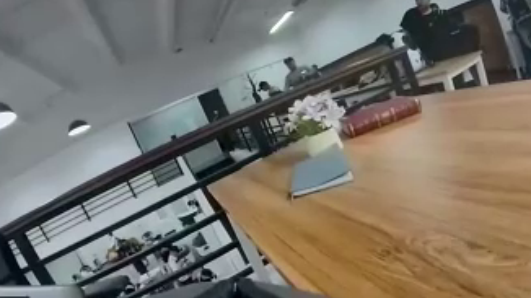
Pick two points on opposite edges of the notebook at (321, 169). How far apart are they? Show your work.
True size ≈ 14.2 cm
Edge pixels: (292, 180), (347, 161)
Size in pixels = √((347 - 292)² + (180 - 161)²) = 58 px
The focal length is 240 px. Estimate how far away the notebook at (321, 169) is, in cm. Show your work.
Distance = focal length × true size / size in pixels = 240 × 14.2 / 58 = 58.8 cm
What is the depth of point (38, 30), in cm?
284.1
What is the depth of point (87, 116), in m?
4.95
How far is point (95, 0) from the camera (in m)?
2.98
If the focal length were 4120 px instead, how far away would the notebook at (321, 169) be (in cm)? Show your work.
Distance = focal length × true size / size in pixels = 4120 × 14.2 / 58 = 1008.7 cm
